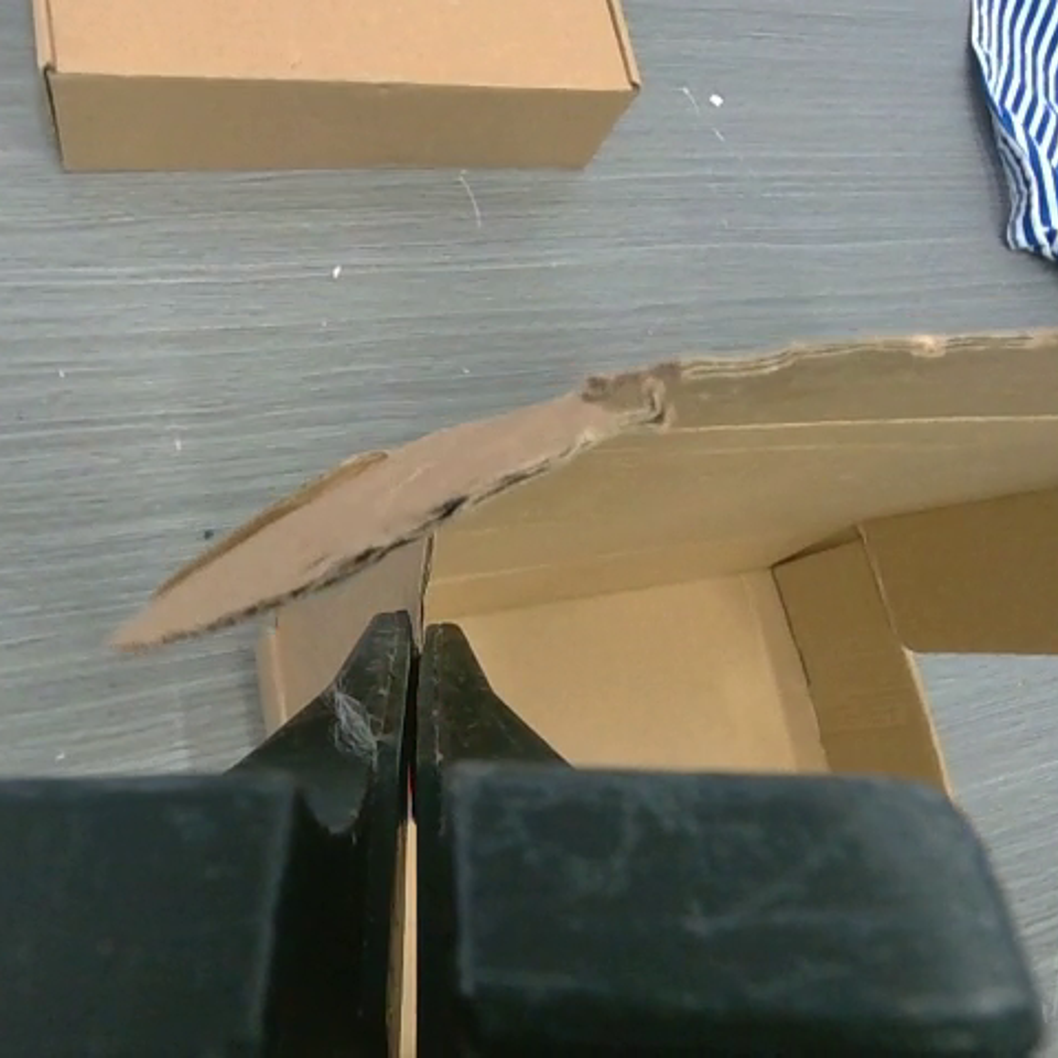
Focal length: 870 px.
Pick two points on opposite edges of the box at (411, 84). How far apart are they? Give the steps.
Real size ≈ 25.7 cm
Edge pixels: (47, 84), (638, 84)
Apparent size = 638 − 47 = 591 px
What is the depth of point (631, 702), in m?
0.380
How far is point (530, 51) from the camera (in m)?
0.388
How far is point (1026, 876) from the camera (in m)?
0.419
